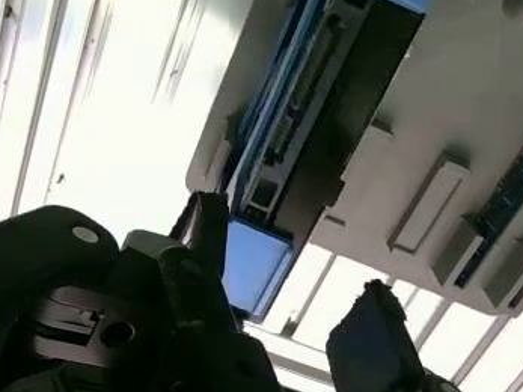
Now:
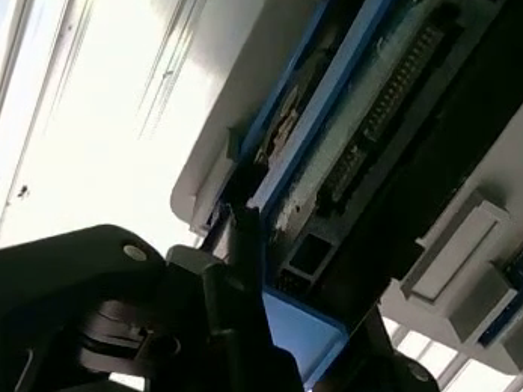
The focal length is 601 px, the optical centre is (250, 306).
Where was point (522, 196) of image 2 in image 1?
[481, 156]
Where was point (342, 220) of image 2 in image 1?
[283, 166]
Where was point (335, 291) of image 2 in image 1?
[285, 218]
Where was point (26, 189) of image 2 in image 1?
[63, 176]
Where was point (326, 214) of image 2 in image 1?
[271, 163]
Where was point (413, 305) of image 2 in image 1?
[397, 256]
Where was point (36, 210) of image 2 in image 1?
[73, 193]
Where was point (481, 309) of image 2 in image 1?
[455, 256]
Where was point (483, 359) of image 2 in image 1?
[465, 302]
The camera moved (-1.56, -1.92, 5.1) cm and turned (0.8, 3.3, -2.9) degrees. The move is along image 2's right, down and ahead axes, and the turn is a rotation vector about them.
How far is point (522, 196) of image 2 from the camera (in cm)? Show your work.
Match in image 1: (481, 156)
Lens distortion: small
With the camera's turn undone = (481, 156) rotated by (-0.8, -3.3, 2.9) degrees = (448, 179)
Parallax in x = 448 - 522 = -74 px
Pixels from centre = 448 - 250 = 198 px
Depth = (focal length × move right - pixels from centre × move ahead) / parallax = (601 × (-1.56) - 198 × 5.1) / (-74) = (-937.56 - 1009.8) / (-74) = -1947.36 / (-74) = 26.3 cm
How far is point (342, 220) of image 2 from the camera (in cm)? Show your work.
Match in image 1: (283, 166)
Lens distortion: small
With the camera's turn undone = (283, 166) rotated by (-0.8, -3.3, 2.9) degrees = (255, 176)
Parallax in x = 255 - 342 = -87 px
Pixels from centre = 255 - 250 = 5 px
Depth = (focal length × move right - pixels from centre × move ahead) / parallax = (601 × (-1.56) - 5 × 5.1) / (-87) = (-937.56 - 25.5) / (-87) = -963.06 / (-87) = 11.1 cm
